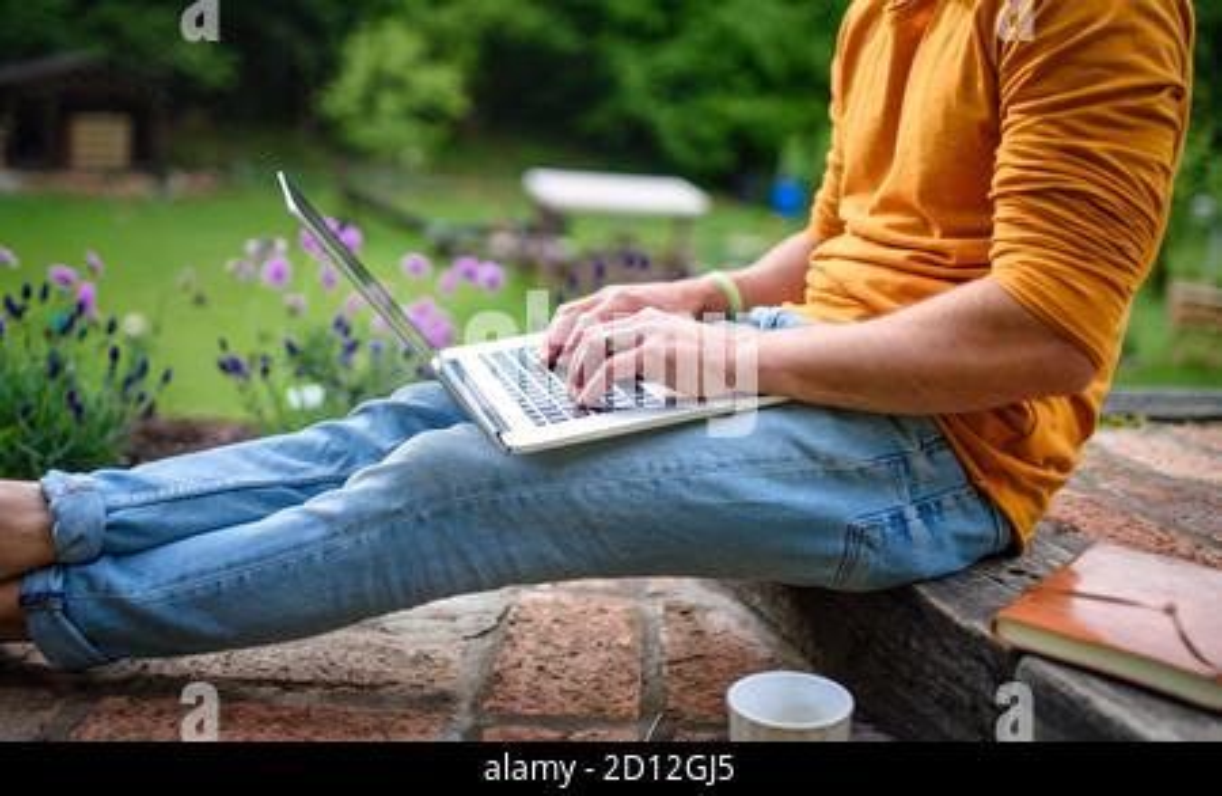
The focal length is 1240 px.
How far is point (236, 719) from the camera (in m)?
1.27
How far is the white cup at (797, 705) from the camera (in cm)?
115.0
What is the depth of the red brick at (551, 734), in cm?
128.0
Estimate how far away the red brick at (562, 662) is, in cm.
147.7
